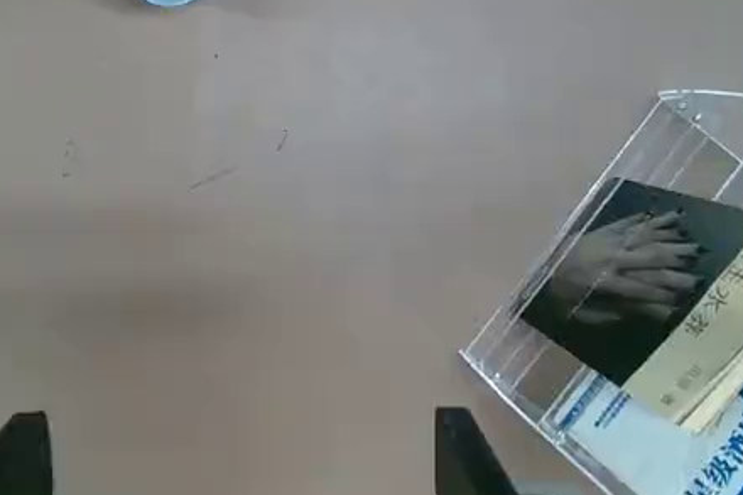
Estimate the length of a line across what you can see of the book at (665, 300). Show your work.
Physical span ≈ 16.0 cm
Edge pixels: (608, 379), (732, 208)
Span in the image = √((732 - 608)² + (379 - 208)²) = 211 px
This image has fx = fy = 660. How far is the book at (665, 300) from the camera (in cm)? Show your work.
Distance from the camera = focal length · physical span / span in the image = 660 · 16.0 / 211 = 50.0 cm
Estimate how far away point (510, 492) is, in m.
0.106
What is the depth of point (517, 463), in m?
0.635
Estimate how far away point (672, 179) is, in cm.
61.8
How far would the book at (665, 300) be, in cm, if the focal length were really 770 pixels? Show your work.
Distance from the camera = focal length · physical span / span in the image = 770 · 16.0 / 211 = 58.4 cm
